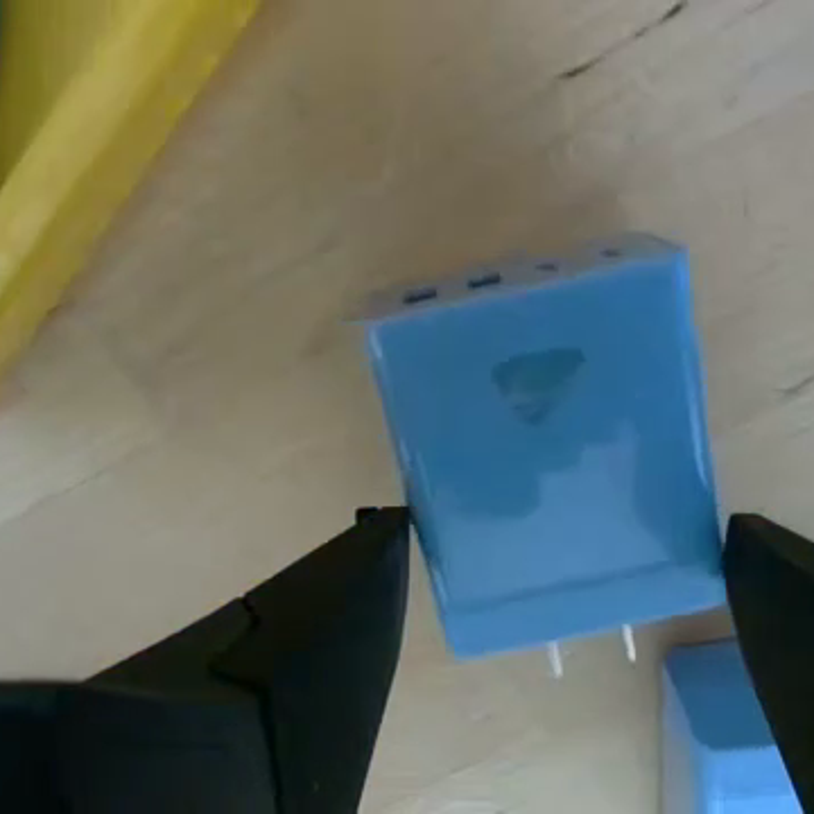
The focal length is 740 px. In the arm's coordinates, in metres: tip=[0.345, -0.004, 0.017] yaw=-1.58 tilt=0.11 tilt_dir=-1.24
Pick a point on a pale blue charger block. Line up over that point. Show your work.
Pale blue charger block: at (548, 462)
Going straight down, the gripper lands at: (565, 542)
Offset right in the picture: about -0.002 m
Offset up in the picture: about 0.013 m
Picture right, in the arm's axes = (cos(yaw), sin(yaw)) = (cos(-1.58), sin(-1.58)) = (-0.009, -1.000)
Picture up, in the arm's axes = (-sin(yaw), cos(yaw)) = (1.000, -0.009)
Move = offset right * picture right + offset up * picture up = -0.002 * (-0.009, -1.000) + 0.013 * (1.000, -0.009) = (0.013, 0.002) m
Target = tip + move = (0.345, -0.004) + (0.013, 0.002) = (0.358, -0.002) m
Distance to move = sqrt(0.013^2 + 0.002^2) = 0.013 m
Lined up to begin with (within 0.02 m)? 0.013 < 0.02, so yes
